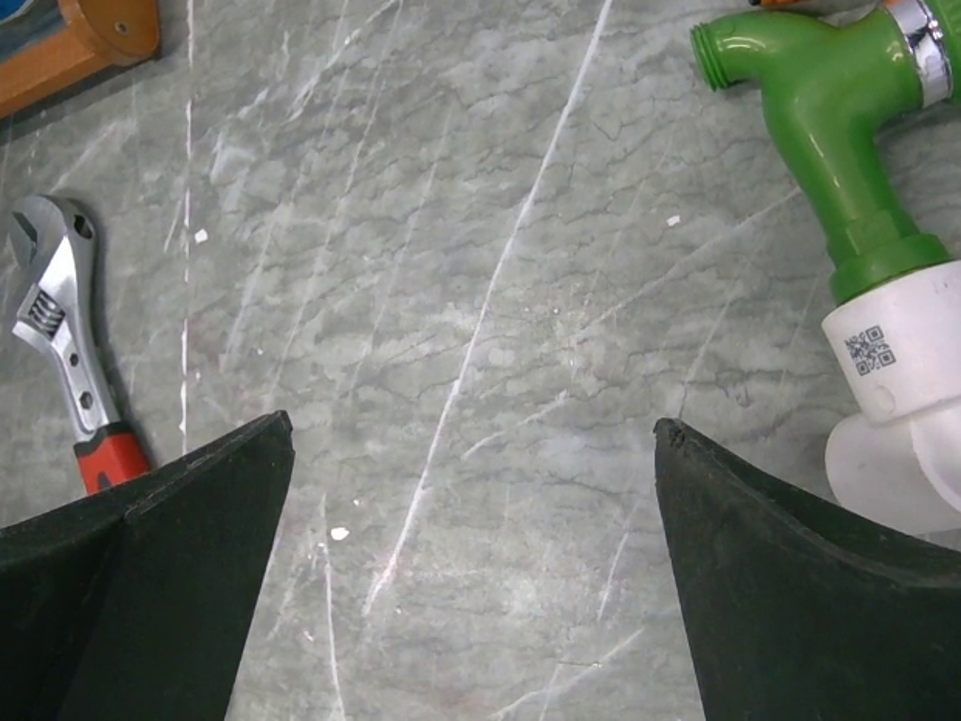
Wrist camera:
<question>For the red handle to switch to the other side of the gripper, must it move right or left in the camera's view?</question>
<answer>right</answer>
<question>Suppose the red handle were carried across to the other side of the gripper. Would the gripper then be to the left of it, as the camera sees it?</question>
<answer>yes</answer>
